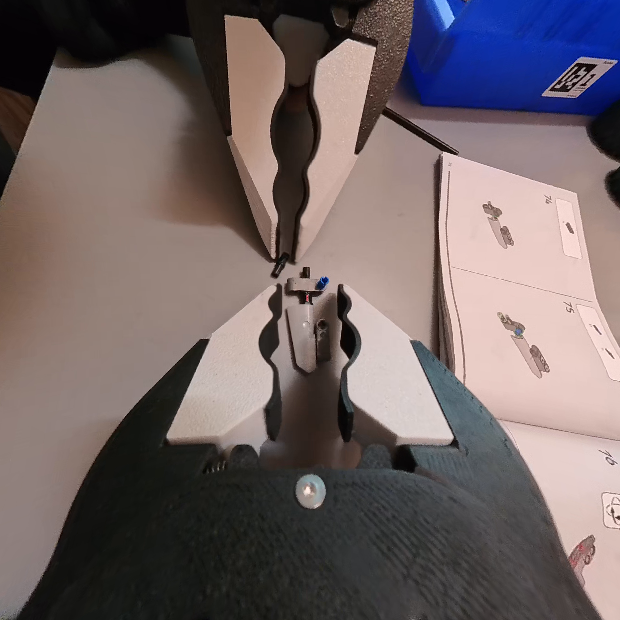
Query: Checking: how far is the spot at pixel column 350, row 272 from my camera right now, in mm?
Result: Roughly 168 millimeters.
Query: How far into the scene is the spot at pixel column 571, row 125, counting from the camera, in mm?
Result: Roughly 252 millimeters.
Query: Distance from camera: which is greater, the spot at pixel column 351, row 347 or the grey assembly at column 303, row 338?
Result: The grey assembly at column 303, row 338.
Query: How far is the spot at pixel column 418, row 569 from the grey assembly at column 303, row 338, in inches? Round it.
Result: Roughly 4 inches.
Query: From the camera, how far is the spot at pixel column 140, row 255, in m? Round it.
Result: Roughly 0.15 meters.
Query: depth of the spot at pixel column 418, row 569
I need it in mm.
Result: Roughly 41 millimeters.
